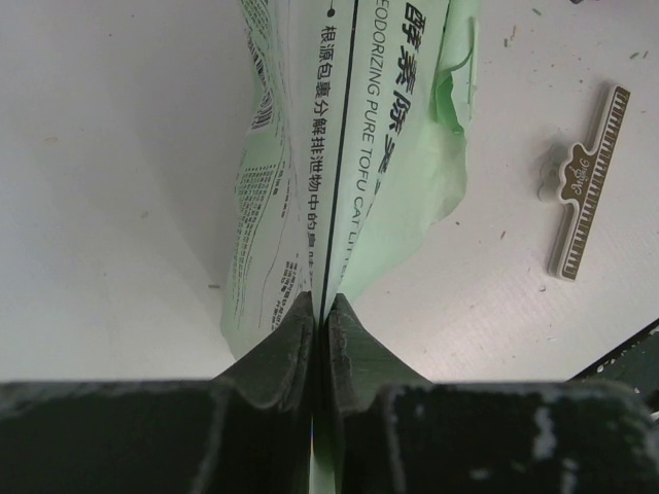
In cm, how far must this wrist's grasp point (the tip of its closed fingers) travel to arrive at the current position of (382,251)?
3.0

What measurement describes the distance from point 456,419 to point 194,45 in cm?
35.0

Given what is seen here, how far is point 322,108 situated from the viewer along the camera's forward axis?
0.423 feet

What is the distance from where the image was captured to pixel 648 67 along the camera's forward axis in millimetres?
335

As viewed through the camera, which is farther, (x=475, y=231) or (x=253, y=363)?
(x=475, y=231)

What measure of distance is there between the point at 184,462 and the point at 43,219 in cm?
35.8

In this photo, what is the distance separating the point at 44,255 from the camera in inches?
12.78

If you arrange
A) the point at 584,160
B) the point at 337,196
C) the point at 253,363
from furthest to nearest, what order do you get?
the point at 584,160 → the point at 337,196 → the point at 253,363

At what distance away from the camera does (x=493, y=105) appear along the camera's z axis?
0.33 meters

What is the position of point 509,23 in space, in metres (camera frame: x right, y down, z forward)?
(0.134, -0.168, 0.330)

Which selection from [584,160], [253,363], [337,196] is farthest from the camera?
[584,160]

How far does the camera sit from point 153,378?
1.125ft

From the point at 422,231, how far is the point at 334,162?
0.06m

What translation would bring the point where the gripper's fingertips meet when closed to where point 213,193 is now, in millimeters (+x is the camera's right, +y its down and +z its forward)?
(-83, -58, 178)

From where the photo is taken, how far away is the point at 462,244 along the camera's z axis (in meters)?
0.33

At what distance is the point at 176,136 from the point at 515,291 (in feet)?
0.92

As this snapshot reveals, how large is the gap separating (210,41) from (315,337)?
0.930 feet

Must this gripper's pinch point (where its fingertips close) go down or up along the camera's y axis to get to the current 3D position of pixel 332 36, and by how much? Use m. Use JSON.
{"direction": "up", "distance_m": 0.080}

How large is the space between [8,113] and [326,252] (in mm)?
324

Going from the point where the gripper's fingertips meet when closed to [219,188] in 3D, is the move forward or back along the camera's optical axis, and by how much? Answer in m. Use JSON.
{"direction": "forward", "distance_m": 0.178}

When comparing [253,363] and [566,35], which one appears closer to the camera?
[253,363]

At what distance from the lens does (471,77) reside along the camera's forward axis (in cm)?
16.2

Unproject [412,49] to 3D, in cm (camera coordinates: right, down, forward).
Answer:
(2.5, -5.9, 13.3)

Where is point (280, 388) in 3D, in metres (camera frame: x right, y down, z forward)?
(-0.008, 0.023, 0.072)

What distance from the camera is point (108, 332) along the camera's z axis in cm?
32.8

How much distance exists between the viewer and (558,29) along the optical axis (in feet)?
1.09
